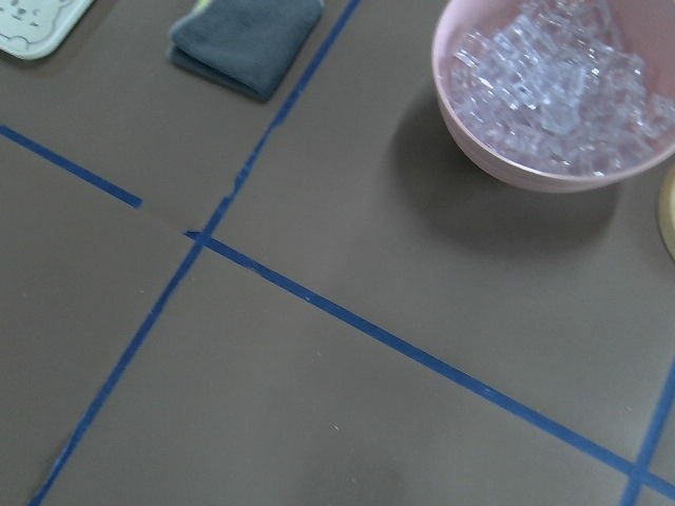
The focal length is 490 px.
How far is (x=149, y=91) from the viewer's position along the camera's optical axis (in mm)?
496

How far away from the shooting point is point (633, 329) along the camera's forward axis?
39.4cm

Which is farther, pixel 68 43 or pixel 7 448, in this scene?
pixel 68 43

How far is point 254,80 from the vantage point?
0.476 meters

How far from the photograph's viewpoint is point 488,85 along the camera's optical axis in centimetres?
40.3

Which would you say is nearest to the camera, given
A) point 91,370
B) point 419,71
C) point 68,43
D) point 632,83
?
point 632,83

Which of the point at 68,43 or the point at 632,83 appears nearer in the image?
the point at 632,83

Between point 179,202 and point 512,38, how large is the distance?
1.079ft

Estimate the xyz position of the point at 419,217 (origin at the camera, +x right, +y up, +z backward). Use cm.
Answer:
(7.2, 3.0, -43.5)

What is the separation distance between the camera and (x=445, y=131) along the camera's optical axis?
457 millimetres

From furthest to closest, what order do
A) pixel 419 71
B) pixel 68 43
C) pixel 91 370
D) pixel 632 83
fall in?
pixel 68 43 → pixel 419 71 → pixel 91 370 → pixel 632 83

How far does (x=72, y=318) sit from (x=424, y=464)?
0.326 m

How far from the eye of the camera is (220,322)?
16.63 inches

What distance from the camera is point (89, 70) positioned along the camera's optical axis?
1.674ft

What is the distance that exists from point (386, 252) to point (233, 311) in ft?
0.469

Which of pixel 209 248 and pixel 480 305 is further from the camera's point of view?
pixel 209 248

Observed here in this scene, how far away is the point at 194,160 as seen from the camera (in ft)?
1.539

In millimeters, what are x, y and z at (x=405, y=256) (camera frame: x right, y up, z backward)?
(58, -5, -426)

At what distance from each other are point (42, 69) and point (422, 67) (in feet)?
1.305

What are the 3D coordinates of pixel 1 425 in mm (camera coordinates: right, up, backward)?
(-286, -148, -411)

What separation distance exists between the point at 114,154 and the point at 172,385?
0.233 meters

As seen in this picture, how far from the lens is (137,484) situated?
39.0 cm

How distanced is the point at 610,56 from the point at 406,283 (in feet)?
0.822
